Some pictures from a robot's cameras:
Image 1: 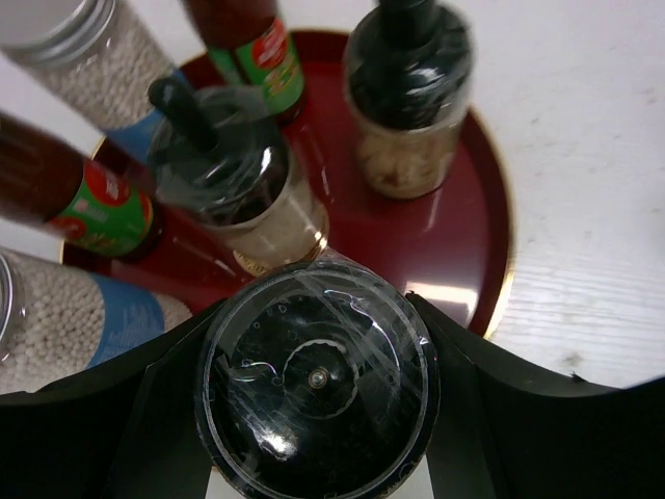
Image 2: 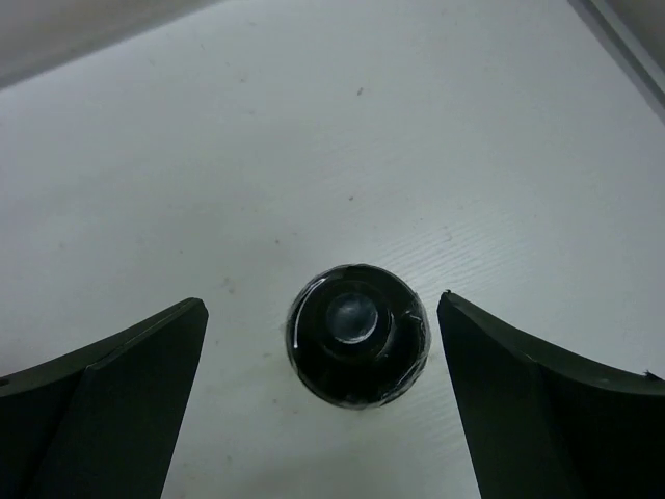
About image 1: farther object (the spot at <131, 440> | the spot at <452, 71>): The spot at <452, 71>.
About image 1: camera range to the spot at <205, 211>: 175 mm.
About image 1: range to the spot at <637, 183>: 259 mm.
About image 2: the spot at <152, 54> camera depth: 344 mm.
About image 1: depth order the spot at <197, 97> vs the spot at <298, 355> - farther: The spot at <197, 97>.
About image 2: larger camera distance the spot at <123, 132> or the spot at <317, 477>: The spot at <123, 132>.
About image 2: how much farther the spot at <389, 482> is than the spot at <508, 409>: 152 mm.
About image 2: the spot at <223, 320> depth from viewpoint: 276 mm.
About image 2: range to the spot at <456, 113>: 307 mm.
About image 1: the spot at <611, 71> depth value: 282 mm.
